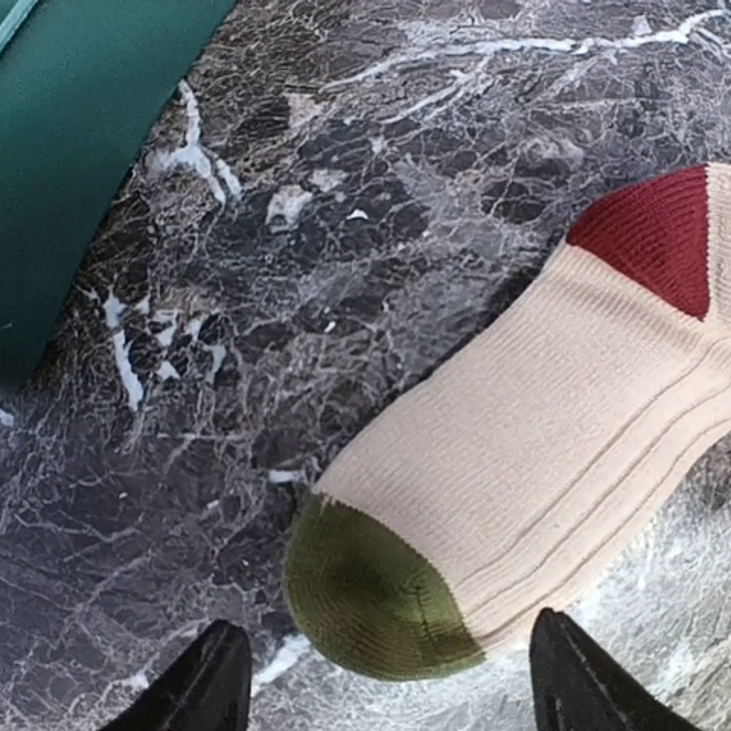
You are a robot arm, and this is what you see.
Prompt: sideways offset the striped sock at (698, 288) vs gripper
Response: 9.4 cm to the right

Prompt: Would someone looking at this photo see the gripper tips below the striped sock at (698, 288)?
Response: yes

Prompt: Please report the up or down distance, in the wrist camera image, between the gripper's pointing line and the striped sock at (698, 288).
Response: 5.1 cm up

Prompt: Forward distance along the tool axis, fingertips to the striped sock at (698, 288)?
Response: approx. 7.2 cm

